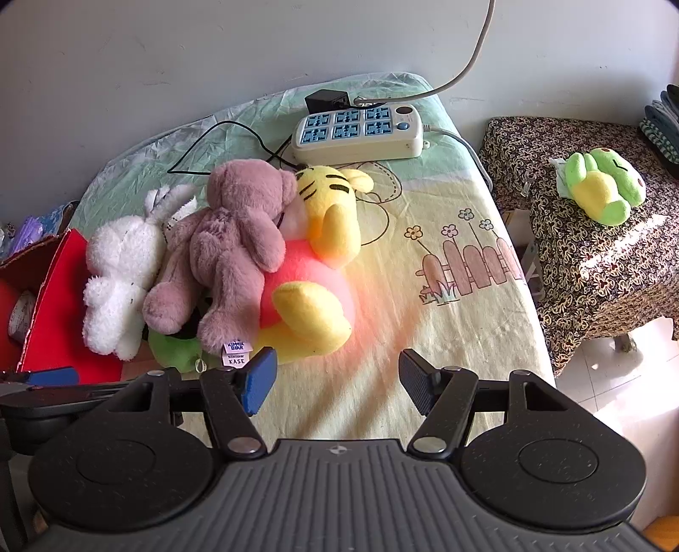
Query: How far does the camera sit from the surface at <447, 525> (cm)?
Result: Approximately 3.5 cm.
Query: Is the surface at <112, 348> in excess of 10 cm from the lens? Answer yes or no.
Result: yes
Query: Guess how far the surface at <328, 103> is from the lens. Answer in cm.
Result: It's roughly 41.0 cm from the lens.
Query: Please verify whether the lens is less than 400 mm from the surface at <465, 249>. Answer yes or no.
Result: yes
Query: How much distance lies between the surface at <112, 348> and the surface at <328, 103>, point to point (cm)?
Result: It's about 40.6 cm.
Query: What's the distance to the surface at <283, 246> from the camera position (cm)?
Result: Around 21.5 cm.
